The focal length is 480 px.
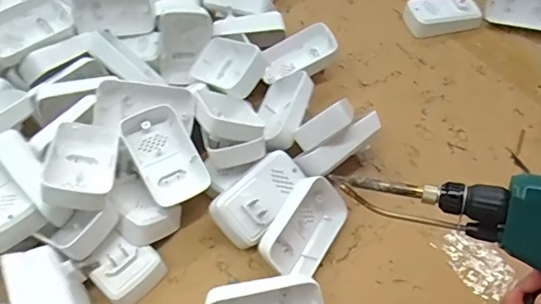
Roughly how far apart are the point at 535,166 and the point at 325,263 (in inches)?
9.63

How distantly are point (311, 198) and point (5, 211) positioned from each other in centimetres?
26.9

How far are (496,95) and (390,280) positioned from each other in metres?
0.271

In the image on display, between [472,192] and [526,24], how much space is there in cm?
46.5

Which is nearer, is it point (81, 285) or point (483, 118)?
point (81, 285)

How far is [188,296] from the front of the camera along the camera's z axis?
0.438 metres

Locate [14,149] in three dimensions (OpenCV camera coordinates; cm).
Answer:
(-22.8, -0.3, 43.1)

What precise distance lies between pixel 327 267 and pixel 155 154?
19.9 centimetres

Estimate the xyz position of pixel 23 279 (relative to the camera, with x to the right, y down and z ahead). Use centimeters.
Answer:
(-19.9, 10.2, 38.8)

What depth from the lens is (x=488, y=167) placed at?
50.1 centimetres

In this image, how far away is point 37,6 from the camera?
1.871 ft

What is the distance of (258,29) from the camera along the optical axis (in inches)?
22.97

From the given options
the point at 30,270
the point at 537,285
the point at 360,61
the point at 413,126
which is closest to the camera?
the point at 537,285

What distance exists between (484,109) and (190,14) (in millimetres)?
350

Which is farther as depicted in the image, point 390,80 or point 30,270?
point 390,80

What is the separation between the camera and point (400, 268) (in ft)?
1.446

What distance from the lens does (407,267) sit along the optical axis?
441 millimetres

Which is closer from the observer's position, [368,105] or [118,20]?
[368,105]

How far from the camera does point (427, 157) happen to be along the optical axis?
513 millimetres

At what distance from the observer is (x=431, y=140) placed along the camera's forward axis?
1.722 feet

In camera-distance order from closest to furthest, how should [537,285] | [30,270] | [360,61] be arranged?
1. [537,285]
2. [30,270]
3. [360,61]

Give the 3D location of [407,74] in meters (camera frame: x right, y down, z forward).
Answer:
(0.167, -0.095, 0.591)

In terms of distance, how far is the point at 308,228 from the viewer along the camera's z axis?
1.499ft
